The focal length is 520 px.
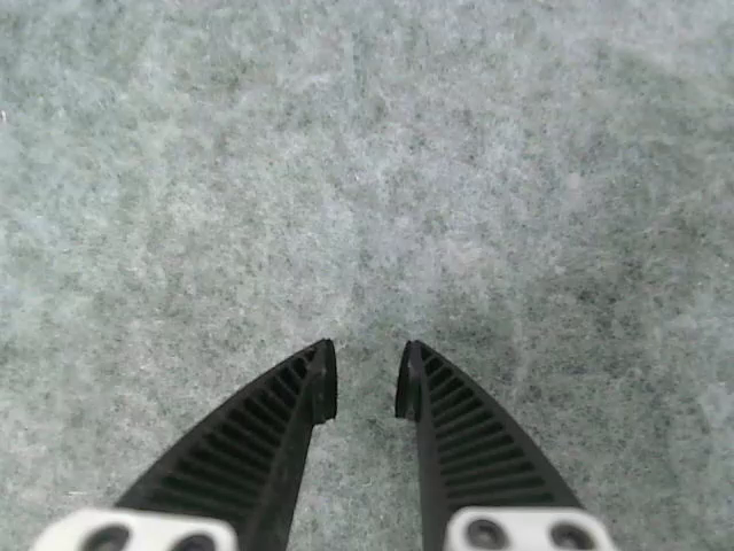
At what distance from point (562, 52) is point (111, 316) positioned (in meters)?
0.142

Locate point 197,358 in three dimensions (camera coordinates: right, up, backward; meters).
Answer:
(-0.043, -0.024, -0.139)

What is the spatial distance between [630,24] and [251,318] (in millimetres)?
131

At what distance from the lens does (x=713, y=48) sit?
0.143 metres

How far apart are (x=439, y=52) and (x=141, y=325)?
0.110 metres

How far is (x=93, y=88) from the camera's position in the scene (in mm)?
148

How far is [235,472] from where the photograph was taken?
8.1 centimetres

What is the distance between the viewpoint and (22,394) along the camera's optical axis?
0.139 meters

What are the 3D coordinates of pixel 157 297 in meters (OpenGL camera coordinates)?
(-0.055, -0.008, -0.141)

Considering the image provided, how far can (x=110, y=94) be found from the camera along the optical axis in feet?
0.484

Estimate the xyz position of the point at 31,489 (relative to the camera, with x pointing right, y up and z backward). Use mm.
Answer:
(-86, -58, -137)

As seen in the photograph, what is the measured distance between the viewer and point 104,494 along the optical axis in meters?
0.136

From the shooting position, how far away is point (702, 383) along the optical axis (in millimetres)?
134

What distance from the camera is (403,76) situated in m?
0.144

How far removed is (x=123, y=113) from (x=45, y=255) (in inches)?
1.76

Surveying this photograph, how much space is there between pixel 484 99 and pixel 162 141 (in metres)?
0.090

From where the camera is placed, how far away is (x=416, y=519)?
0.439 ft

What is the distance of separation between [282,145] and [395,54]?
1.57 inches
